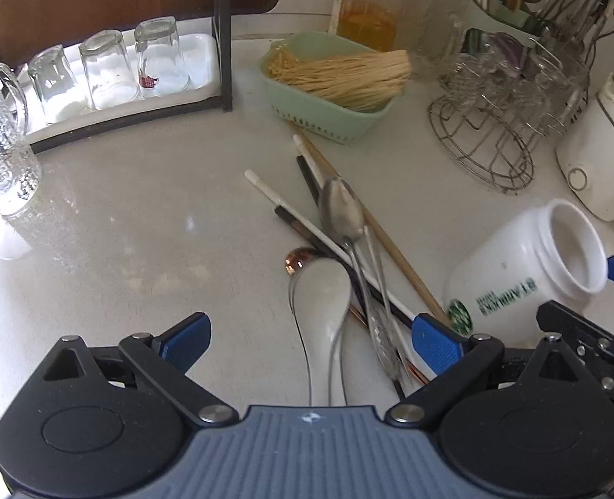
<question>How far are the spot at (x=292, y=309) and the spot at (x=386, y=19) from each other (mm)? Leave out the unit.</question>
<answer>363</answer>
<question>How far are the spot at (x=515, y=232) and the spot at (x=438, y=185) from each other (mm)? Leave out the unit.</question>
<answer>159</answer>
<question>How far are the spot at (x=190, y=36) and the spot at (x=66, y=178) from each other (mm)? Leave out the unit.</question>
<answer>256</answer>
<question>farther from camera: the spot at (x=292, y=309) or the spot at (x=190, y=36)?</question>
<answer>spot at (x=190, y=36)</answer>
